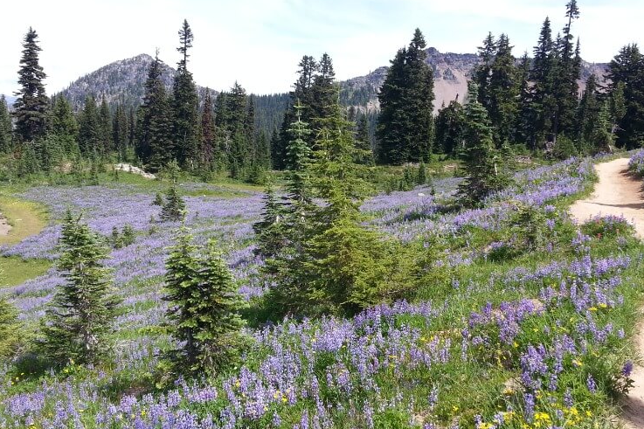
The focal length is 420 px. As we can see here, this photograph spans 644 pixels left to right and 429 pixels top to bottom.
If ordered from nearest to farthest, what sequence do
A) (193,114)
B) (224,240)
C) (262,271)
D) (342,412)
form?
(342,412) → (262,271) → (224,240) → (193,114)

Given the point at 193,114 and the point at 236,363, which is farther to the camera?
the point at 193,114

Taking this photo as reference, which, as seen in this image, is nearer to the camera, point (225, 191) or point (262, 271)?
point (262, 271)

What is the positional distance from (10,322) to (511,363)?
45.4ft

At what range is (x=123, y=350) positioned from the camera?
10.3m

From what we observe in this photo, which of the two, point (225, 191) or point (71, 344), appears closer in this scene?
point (71, 344)

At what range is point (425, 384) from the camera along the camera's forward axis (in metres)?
5.74

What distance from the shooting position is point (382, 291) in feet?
29.4

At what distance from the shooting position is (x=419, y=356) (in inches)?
247

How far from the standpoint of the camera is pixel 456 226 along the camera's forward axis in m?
15.7

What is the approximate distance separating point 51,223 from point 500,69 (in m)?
61.9

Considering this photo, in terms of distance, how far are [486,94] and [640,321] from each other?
67.9m

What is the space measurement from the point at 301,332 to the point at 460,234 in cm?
899

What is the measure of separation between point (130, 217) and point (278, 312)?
32.0 meters

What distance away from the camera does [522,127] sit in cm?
6960

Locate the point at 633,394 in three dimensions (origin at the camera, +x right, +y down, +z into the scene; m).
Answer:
(3.90, 2.25, 5.08)

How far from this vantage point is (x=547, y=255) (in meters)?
11.0

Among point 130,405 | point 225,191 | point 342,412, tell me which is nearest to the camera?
point 342,412

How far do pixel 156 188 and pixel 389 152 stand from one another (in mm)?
33901

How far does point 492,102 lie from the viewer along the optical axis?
64470 mm

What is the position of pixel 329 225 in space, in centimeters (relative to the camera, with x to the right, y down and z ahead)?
(17, 25, 902)

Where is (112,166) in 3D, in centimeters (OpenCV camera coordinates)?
(-3715, -845, 7628)

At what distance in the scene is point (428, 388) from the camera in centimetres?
568
